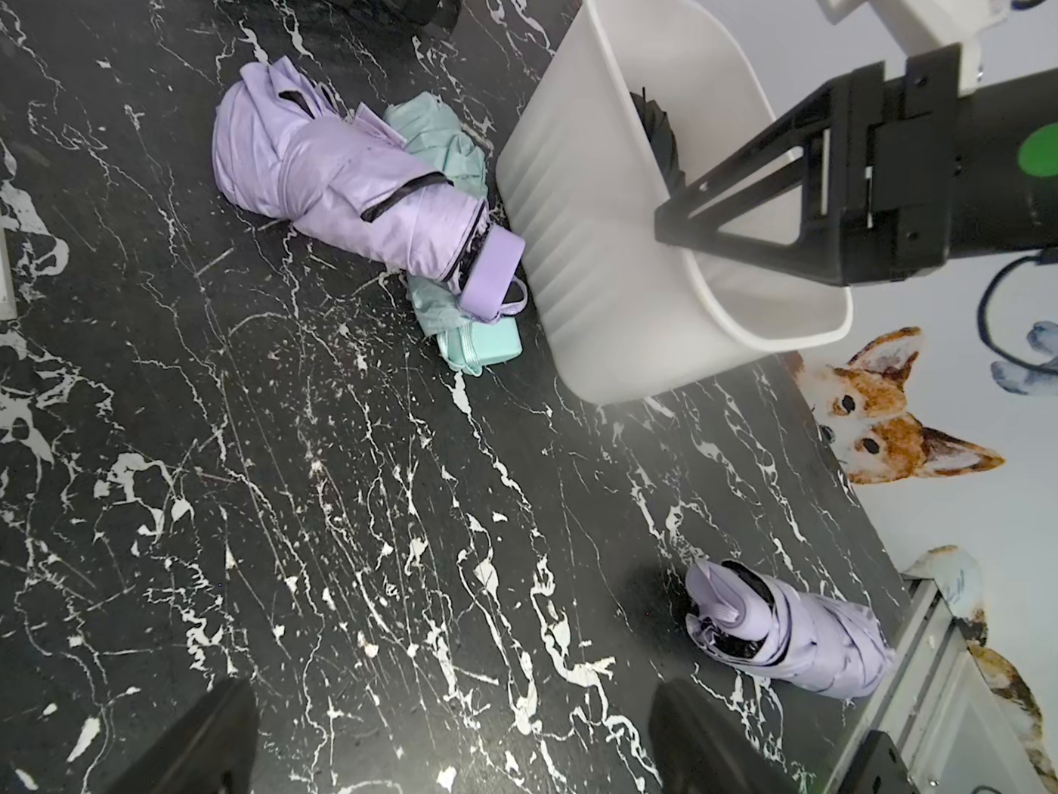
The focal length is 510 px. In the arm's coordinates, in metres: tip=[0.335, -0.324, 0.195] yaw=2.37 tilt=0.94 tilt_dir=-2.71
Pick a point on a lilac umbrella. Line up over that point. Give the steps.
Lilac umbrella: pixel (344, 189)
Going straight down, the gripper lands at: (290, 666)
Offset right in the image ~ -0.011 m (as if seen from straight overhead; perspective puts the point's pixel right of the landing spot)
Offset up in the image ~ 0.212 m
Image right, in the arm's axes = (cos(yaw), sin(yaw)) = (cos(2.37), sin(2.37)) = (-0.717, 0.697)
Image up, in the arm's axes = (-sin(yaw), cos(yaw)) = (-0.697, -0.717)
Move = offset right * image right + offset up * image up = -0.011 * (-0.717, 0.697) + 0.212 * (-0.697, -0.717) = (-0.140, -0.160) m
New position = tip + move = (0.335, -0.324) + (-0.140, -0.160) = (0.195, -0.484) m
Length of the move = sqrt((-0.140)**2 + (-0.160)**2) = 0.213 m
Lined up already (within 0.02 m)? 0.213 >= 0.02, so no
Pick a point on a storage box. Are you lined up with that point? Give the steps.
Storage box: pixel (595, 237)
Going straight down, the gripper lands at: (290, 666)
Offset right in the image ~ 0.135 m
Offset up in the image ~ 0.222 m
Image right, in the arm's axes = (cos(yaw), sin(yaw)) = (cos(2.37), sin(2.37)) = (-0.717, 0.697)
Image up, in the arm's axes = (-sin(yaw), cos(yaw)) = (-0.697, -0.717)
Move = offset right * image right + offset up * image up = 0.135 * (-0.717, 0.697) + 0.222 * (-0.697, -0.717) = (-0.252, -0.065) m
New position = tip + move = (0.335, -0.324) + (-0.252, -0.065) = (0.083, -0.389) m
Length of the move = sqrt((-0.252)**2 + (-0.065)**2) = 0.260 m
Lined up (within 0.02 m)? 0.260 >= 0.02, so no
